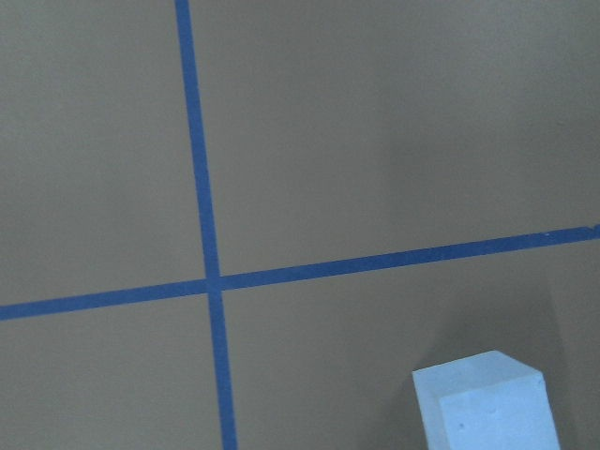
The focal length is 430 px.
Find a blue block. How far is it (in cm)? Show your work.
Location: (482, 402)
Edges: (424, 423), (546, 395)
Apparent size = sqrt((546 - 424)^2 + (423 - 395)^2) = 125 px
Real size: about 7.6 cm
Distance from the camera = focal length * real size / apparent size = 430 * 7.6 / 125 = 26.1 cm
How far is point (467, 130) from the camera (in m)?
0.310
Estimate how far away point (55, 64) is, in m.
0.310
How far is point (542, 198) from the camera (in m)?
0.307
